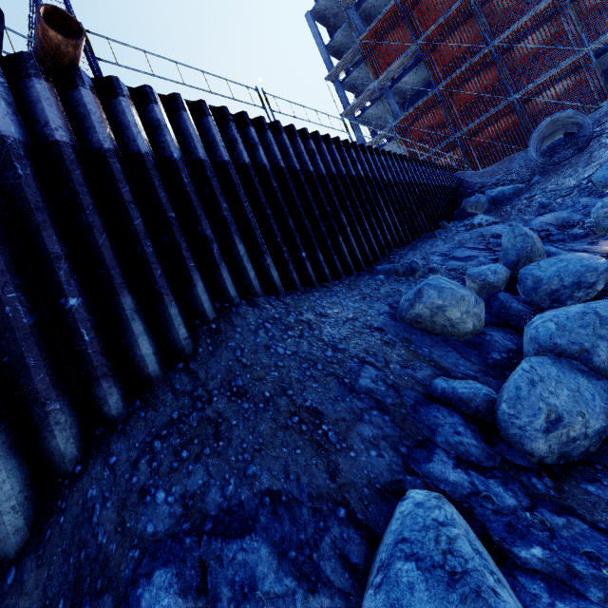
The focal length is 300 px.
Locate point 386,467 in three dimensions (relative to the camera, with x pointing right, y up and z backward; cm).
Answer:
(79, -157, -292)

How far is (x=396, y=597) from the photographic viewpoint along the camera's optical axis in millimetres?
1625

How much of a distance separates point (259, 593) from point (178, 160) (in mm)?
5417

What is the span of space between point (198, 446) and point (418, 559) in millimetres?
2194

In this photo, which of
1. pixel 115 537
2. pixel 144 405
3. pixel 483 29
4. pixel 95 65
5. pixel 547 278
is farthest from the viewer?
pixel 483 29

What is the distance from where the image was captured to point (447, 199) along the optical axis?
1500 centimetres

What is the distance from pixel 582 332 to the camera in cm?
357

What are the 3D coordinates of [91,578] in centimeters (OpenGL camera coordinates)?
(-169, -218, -242)

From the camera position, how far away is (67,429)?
304 cm

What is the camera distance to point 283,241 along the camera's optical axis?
20.3 feet

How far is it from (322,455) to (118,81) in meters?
5.89

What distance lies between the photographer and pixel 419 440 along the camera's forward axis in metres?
3.16

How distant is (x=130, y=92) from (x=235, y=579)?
637 centimetres

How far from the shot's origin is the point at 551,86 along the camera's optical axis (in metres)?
21.5

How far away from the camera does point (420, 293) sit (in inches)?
177

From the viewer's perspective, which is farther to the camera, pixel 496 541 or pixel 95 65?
pixel 95 65

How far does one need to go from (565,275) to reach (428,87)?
32.6m

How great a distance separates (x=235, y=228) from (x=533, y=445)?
491 cm

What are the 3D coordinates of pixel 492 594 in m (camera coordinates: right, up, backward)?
(0.93, -1.44, -1.51)

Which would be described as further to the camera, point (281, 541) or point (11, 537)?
point (11, 537)

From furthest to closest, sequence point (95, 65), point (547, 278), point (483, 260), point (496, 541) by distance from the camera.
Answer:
point (483, 260), point (547, 278), point (95, 65), point (496, 541)

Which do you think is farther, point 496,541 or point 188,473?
point 188,473

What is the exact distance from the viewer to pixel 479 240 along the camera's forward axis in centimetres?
928
